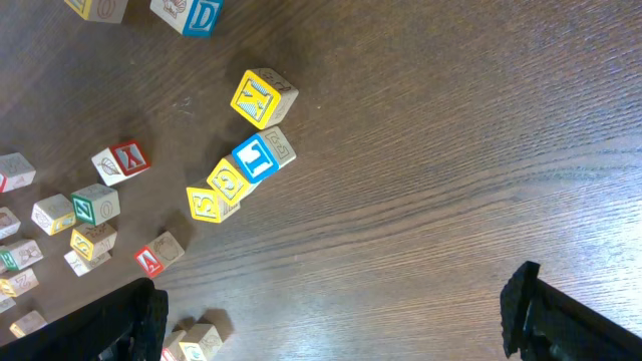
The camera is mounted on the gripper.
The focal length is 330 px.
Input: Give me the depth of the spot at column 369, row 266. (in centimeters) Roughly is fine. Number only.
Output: 27
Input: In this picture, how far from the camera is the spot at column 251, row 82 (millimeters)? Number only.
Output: 219
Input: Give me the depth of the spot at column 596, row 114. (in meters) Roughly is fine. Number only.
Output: 0.18
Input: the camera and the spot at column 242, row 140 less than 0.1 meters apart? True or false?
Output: false
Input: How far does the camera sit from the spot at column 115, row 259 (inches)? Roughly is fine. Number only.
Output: 16
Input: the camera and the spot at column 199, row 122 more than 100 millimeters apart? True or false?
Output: true
